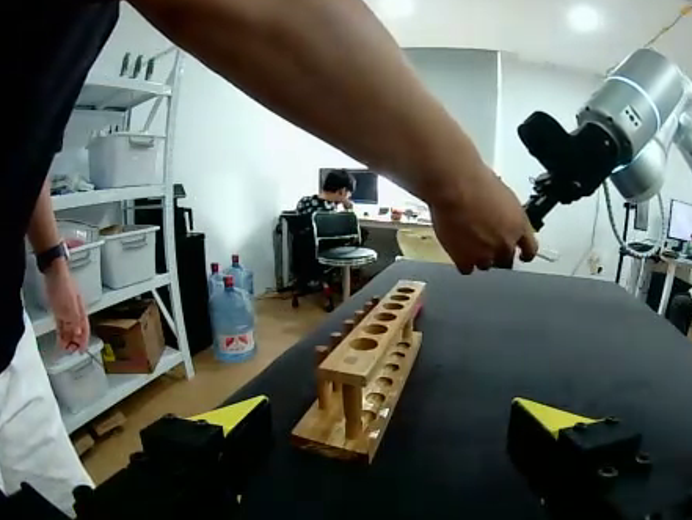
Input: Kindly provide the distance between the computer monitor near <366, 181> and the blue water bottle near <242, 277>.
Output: 129 centimetres
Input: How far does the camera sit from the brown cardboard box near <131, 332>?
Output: 111 centimetres
